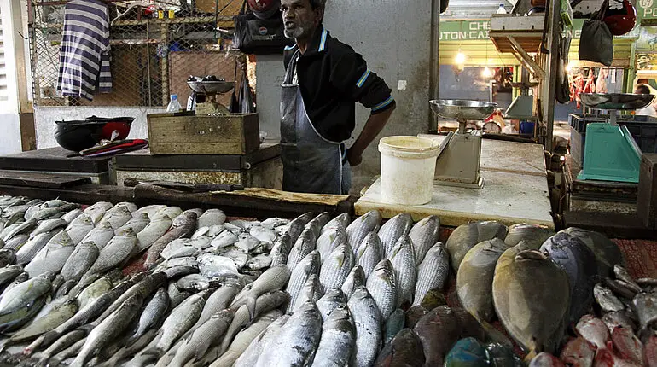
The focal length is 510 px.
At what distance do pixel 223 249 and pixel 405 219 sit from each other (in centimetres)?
93

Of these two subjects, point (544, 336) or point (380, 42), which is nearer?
point (544, 336)

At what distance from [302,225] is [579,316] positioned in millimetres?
1369

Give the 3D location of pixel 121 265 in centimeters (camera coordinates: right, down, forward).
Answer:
(-106, 42, 260)

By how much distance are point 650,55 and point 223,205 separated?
13.1 m

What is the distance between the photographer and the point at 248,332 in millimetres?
1843

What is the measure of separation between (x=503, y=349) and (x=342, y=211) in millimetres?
1468

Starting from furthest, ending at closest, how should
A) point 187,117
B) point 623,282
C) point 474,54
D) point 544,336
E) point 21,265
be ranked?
point 474,54 → point 187,117 → point 21,265 → point 623,282 → point 544,336

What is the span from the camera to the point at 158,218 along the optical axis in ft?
9.77

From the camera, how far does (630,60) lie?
1254cm

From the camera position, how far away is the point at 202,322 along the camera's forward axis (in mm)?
1949

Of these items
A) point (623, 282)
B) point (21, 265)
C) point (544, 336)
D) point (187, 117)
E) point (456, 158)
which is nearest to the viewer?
point (544, 336)

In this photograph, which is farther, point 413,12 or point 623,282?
point 413,12

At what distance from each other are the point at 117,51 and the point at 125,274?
8.25 meters

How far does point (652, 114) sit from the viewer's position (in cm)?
1008

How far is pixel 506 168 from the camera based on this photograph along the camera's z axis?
3941mm

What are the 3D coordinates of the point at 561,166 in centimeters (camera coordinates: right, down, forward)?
(317, -23, 691)

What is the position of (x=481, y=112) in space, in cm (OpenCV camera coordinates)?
(93, -43, 309)

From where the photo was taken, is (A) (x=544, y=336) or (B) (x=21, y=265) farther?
(B) (x=21, y=265)

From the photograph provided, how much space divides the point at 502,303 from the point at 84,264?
193 centimetres

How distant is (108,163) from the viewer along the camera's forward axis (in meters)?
4.34

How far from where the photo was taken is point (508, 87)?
1535cm

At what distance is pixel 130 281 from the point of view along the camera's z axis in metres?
2.23
